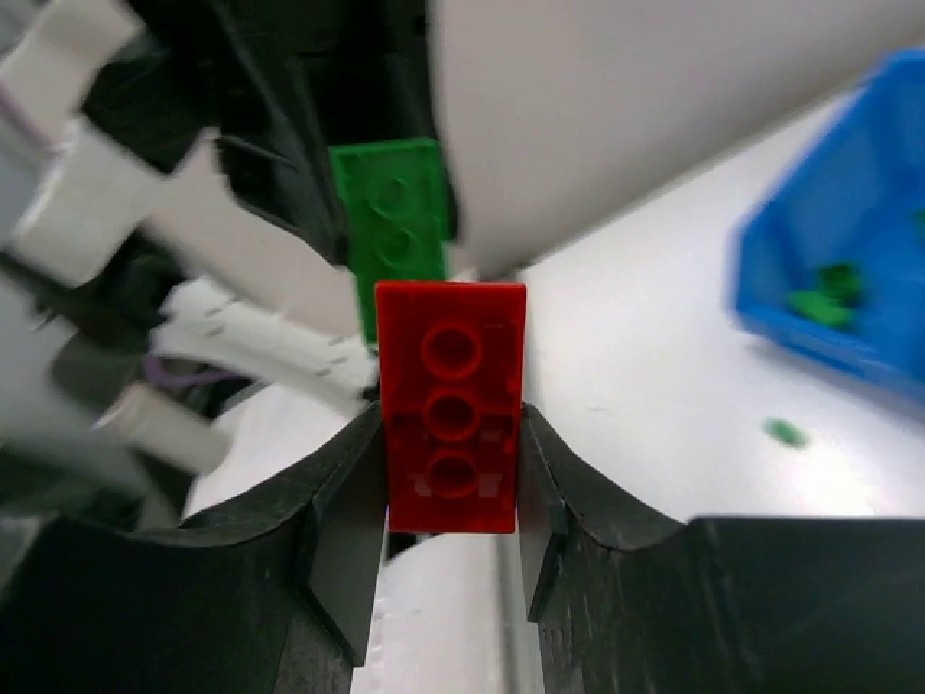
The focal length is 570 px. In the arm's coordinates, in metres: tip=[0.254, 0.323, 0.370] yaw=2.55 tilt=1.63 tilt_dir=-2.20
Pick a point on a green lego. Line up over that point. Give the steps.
Green lego: pixel (390, 181)
Going straight down, the gripper lands at: (768, 692)
Error right in the picture ~ -0.001 m
Error up in the picture ~ 0.067 m
Picture right, in the arm's axes = (cos(yaw), sin(yaw)) = (cos(2.55), sin(2.55)) = (-0.830, 0.558)
Picture up, in the arm's axes = (-sin(yaw), cos(yaw)) = (-0.558, -0.830)
Move = error right * picture right + error up * picture up = -0.001 * (-0.830, 0.558) + 0.067 * (-0.558, -0.830) = (-0.037, -0.056) m
New position = tip + move = (0.254, 0.323) + (-0.037, -0.056) = (0.217, 0.267) m
Length of the move = sqrt((-0.037)**2 + (-0.056)**2) = 0.067 m
Already lined up (within 0.02 m)? 0.067 >= 0.02, so no
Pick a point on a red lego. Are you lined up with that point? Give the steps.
Red lego: pixel (451, 339)
Going straight down, the gripper lands at: (768, 692)
Error right in the picture ~ 0.019 m, after correcting for the viewing angle (in raw pixels, the point is left of the landing spot)
Error up in the picture ~ -0.004 m
Picture right, in the arm's axes = (cos(yaw), sin(yaw)) = (cos(2.55), sin(2.55)) = (-0.830, 0.558)
Picture up, in the arm's axes = (-sin(yaw), cos(yaw)) = (-0.558, -0.830)
Move = error right * picture right + error up * picture up = 0.019 * (-0.830, 0.558) + (-0.004) * (-0.558, -0.830) = (-0.014, 0.014) m
New position = tip + move = (0.254, 0.323) + (-0.014, 0.014) = (0.240, 0.337) m
Length of the move = sqrt((-0.014)**2 + 0.014**2) = 0.01980 m
Lined up (within 0.02 m)? 0.01980 < 0.02, so yes
